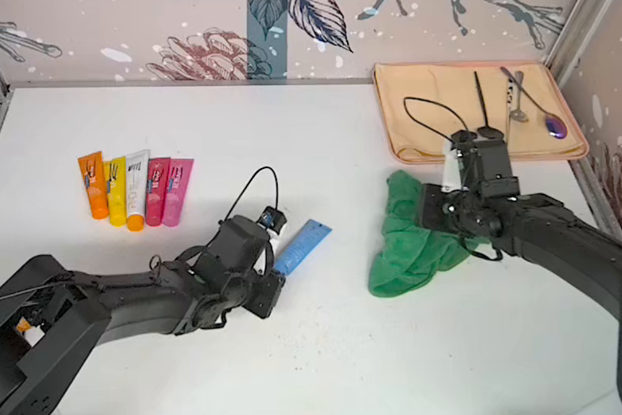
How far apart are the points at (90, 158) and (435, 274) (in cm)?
65.4
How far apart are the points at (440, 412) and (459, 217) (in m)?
0.287
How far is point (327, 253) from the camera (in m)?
0.975
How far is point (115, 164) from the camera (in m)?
1.090
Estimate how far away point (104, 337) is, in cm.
48.4
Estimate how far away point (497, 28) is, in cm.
121.2
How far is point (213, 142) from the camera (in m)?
1.130
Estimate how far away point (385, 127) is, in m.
1.148
